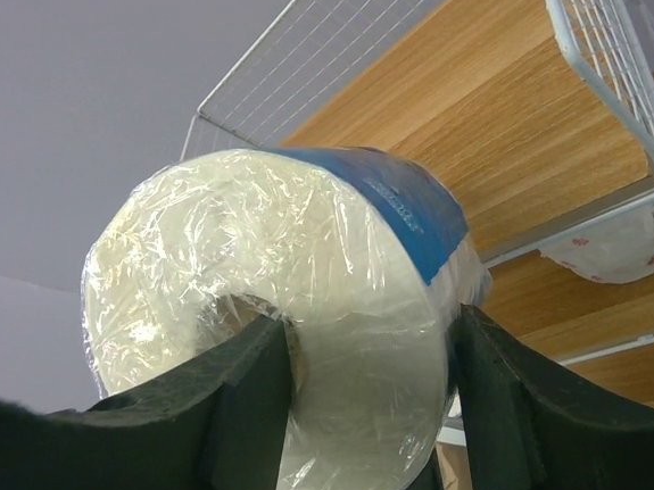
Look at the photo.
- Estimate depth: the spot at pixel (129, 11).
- 45.7 cm
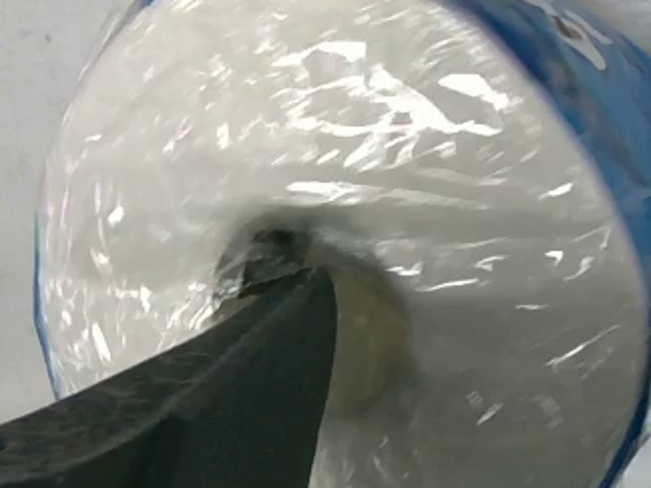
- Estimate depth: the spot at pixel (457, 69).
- 11.8 cm
